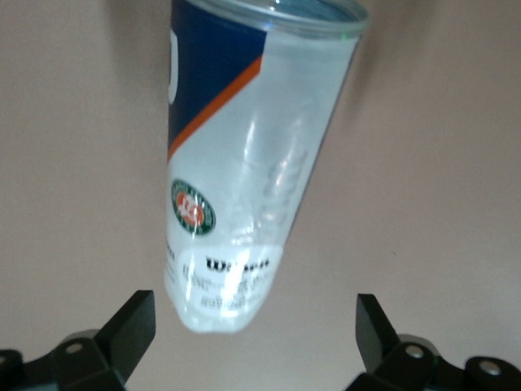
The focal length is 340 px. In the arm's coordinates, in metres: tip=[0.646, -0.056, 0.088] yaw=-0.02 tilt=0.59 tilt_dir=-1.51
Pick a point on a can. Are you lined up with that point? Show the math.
Can: at (264, 38)
Spot straight below the gripper: (255, 268)
Error right in the image ~ 0.010 m
Error up in the image ~ 0.120 m
Image right, in the arm's axes = (cos(yaw), sin(yaw)) = (cos(-0.02), sin(-0.02)) = (1.000, -0.020)
Image up, in the arm's axes = (-sin(yaw), cos(yaw)) = (0.020, 1.000)
Move = error right * image right + error up * image up = 0.010 * (1.000, -0.020) + 0.120 * (0.020, 1.000) = (0.012, 0.120) m
Target = tip + move = (0.646, -0.056) + (0.012, 0.120) = (0.658, 0.064) m
Length of the move = sqrt(0.012**2 + 0.120**2) = 0.121 m
Lined up (within 0.02 m)? 0.121 >= 0.02, so no
